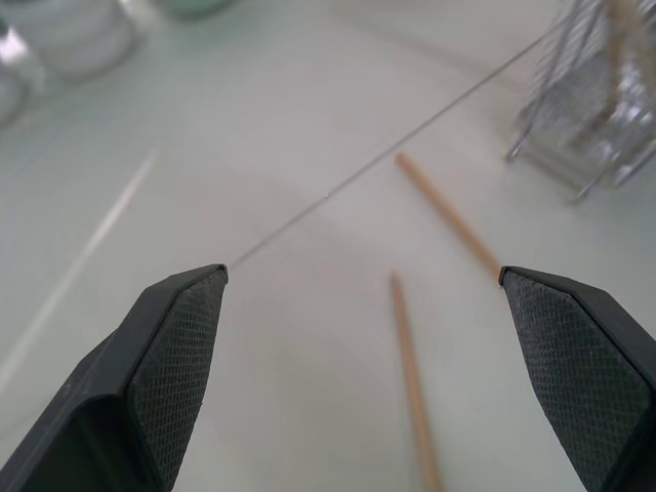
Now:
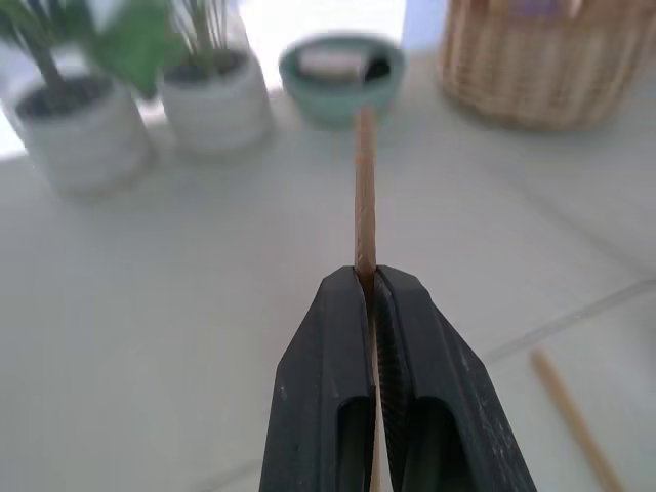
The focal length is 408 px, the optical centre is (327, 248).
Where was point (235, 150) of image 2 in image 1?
[105, 64]
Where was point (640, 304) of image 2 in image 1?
[481, 94]
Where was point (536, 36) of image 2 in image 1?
out of view
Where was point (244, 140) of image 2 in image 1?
[111, 53]
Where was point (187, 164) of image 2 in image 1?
[64, 92]
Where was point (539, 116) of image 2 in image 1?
out of view
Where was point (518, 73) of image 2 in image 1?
out of view
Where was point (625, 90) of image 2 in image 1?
out of view
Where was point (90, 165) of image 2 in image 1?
out of view
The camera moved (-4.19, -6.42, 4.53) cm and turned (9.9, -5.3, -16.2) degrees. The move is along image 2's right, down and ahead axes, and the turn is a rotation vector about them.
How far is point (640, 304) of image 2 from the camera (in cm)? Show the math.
In image 1: (481, 94)
Lens distortion: small
Without the rotation = (481, 94) rotated by (-9.9, 5.3, 16.2) degrees = (546, 218)
Disparity in x = 546 − 640 = -94 px
Pixels from centre = 546 − 327 = 219 px
Depth = (focal length × move right − pixels from centre × move ahead) / disparity = (408 × (-4.19) − 219 × 4.53) / (-94) = (-1709.52 − 992.07) / (-94) = -2701.59 / (-94) = 28.7 cm
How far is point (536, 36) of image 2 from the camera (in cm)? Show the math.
In image 1: out of view, so can't triangulate
Depth by eye ≈ 34.4 cm
